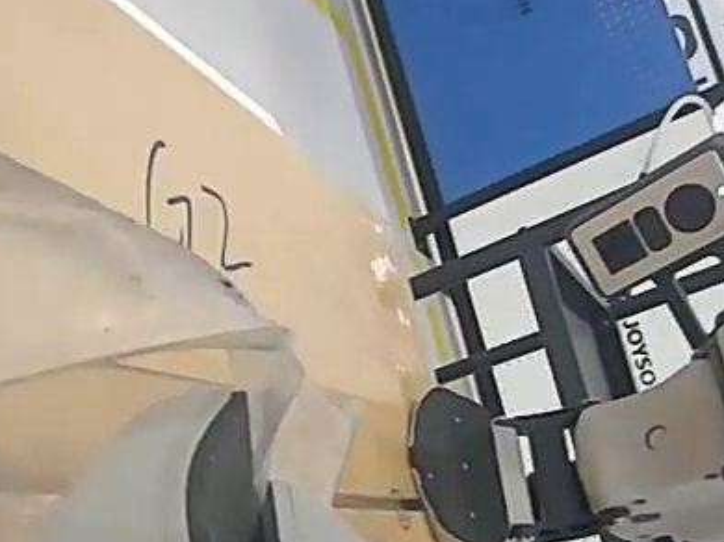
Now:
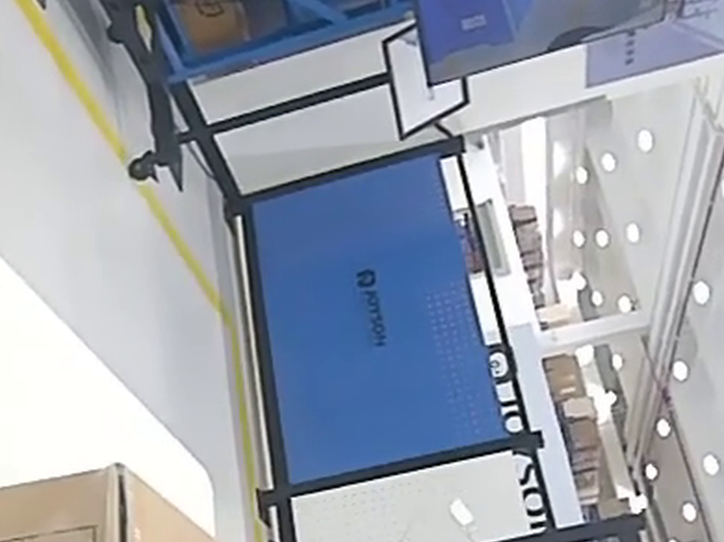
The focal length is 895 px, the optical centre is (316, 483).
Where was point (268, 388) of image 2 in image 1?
[402, 98]
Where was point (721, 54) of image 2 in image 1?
out of view
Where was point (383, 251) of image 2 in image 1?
out of view
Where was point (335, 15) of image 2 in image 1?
out of view
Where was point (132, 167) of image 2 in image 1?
out of view
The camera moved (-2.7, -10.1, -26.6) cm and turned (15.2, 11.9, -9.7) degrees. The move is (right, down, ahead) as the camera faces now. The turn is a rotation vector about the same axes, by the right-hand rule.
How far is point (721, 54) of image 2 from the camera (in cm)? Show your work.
Match in image 1: out of view, so can't triangulate
Depth: about 373.9 cm
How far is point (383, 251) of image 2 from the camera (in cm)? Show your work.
Match in image 1: out of view, so can't triangulate
Depth: about 399.2 cm
